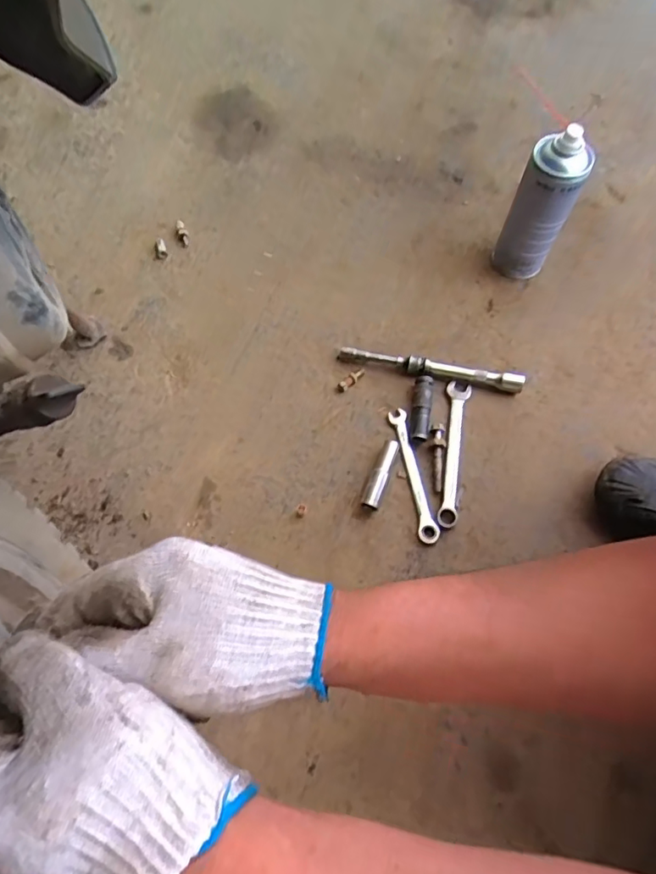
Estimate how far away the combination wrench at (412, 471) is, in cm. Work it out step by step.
Edge pixels: (396, 409), (432, 545)
Actual size parallel to the image plane ≈ 15.3 cm
Size in pixels = √((432 − 396)² + (545 − 409)²) = 141 px
Focal length ≈ 540 px
Depth = focal length × actual size ÷ size in pixels = 540 × 15.3 ÷ 141 = 58.6 cm
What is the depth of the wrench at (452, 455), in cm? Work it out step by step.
Edge pixels: (458, 384), (449, 529)
Actual size parallel to the image plane ≈ 16.2 cm
Size in pixels = √((458 − 449)² + (529 − 384)²) = 145 px
Depth = focal length × actual size ÷ size in pixels = 540 × 16.2 ÷ 145 = 60.3 cm
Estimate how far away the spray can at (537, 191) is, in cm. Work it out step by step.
Edge pixels: (579, 125), (504, 276)
Actual size parallel to the image plane ≈ 19.7 cm
Size in pixels = √((579 − 504)² + (276 − 125)²) = 169 px
Depth = focal length × actual size ÷ size in pixels = 540 × 19.7 ÷ 169 = 62.9 cm
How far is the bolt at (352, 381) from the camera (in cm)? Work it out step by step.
Edge pixels: (337, 392), (363, 369)
Actual size parallel to the image plane ≈ 4.2 cm
Size in pixels = √((363 − 337)² + (392 − 369)²) = 35 px
Depth = focal length × actual size ÷ size in pixels = 540 × 4.2 ÷ 35 = 64.8 cm
